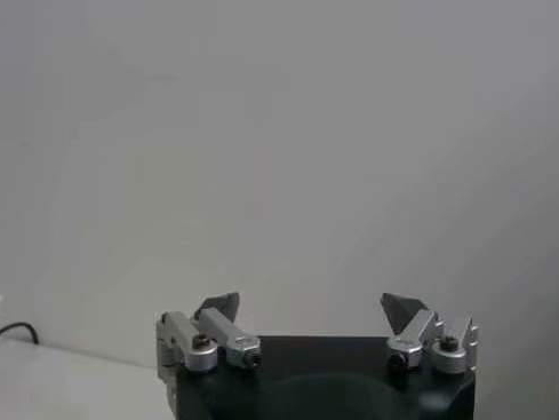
<question>What's the distance from my viewpoint to the surface at 79,195? A rough figure will do.</question>
<answer>625 millimeters</answer>
<question>Estimate the distance that separates the surface at 216,171 and the surface at 432,373. A rough figure will do.</question>
<answer>484 millimeters</answer>
<question>From the camera's point of view, is the surface at 432,373 or the surface at 197,245 farther away?</question>
<answer>The surface at 197,245</answer>
